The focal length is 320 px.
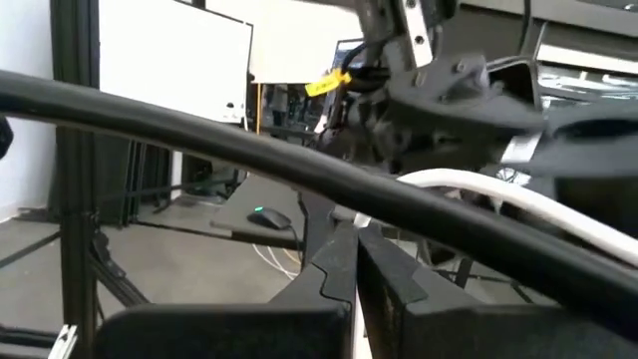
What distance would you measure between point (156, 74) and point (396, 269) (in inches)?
105.56

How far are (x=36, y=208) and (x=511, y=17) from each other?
13.890 feet

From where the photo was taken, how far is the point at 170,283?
198.0 centimetres

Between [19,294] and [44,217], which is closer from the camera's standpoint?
[19,294]

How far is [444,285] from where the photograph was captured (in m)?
0.064

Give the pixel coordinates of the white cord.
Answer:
[419, 184]

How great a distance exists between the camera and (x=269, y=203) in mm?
1037

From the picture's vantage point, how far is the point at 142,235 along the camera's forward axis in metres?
2.460

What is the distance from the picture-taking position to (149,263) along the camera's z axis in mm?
2129

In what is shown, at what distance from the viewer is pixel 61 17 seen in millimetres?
393

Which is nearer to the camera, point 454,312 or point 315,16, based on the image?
point 454,312

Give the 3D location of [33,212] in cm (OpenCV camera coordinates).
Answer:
(-224.3, 25.0, 244.6)

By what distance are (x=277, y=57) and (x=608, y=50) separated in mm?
3103

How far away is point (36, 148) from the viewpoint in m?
2.382

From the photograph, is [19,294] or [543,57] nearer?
[19,294]

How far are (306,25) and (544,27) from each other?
2.197m

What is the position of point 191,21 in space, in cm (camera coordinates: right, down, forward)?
(-100.3, -119.3, 240.0)

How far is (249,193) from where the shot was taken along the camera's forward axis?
43.62 inches
